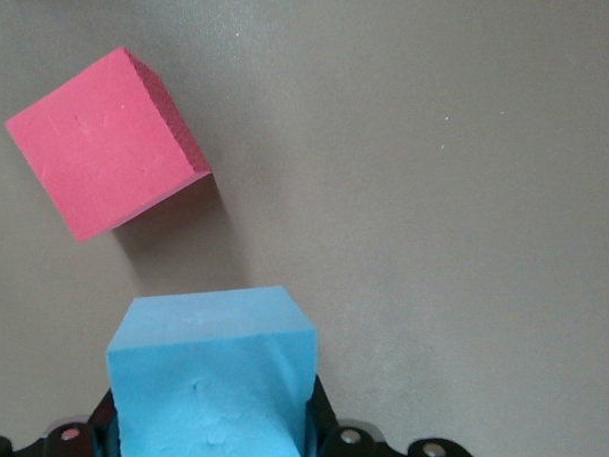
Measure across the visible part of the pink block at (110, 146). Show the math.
True size ≈ 6.1 cm
Edges: (69, 81), (148, 207)
Size in the image = √((148 − 69)² + (207 − 81)²) = 149 px
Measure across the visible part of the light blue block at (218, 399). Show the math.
True size ≈ 5.7 cm
Edges: (114, 399), (307, 399)
Size in the image = 307 − 114 = 193 px
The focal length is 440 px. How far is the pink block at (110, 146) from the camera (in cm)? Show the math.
Depth = focal length × true size ÷ size in the image = 440 × 6.1 ÷ 149 = 18.0 cm
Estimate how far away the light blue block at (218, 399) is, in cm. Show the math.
Depth = focal length × true size ÷ size in the image = 440 × 5.7 ÷ 193 = 13.0 cm
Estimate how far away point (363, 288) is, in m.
0.254
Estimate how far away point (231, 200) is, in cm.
24.8
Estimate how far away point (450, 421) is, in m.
0.266
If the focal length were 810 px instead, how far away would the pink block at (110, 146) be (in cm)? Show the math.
Depth = focal length × true size ÷ size in the image = 810 × 6.1 ÷ 149 = 33.2 cm
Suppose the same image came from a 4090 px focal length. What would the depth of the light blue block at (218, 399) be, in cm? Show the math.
Depth = focal length × true size ÷ size in the image = 4090 × 5.7 ÷ 193 = 120.8 cm
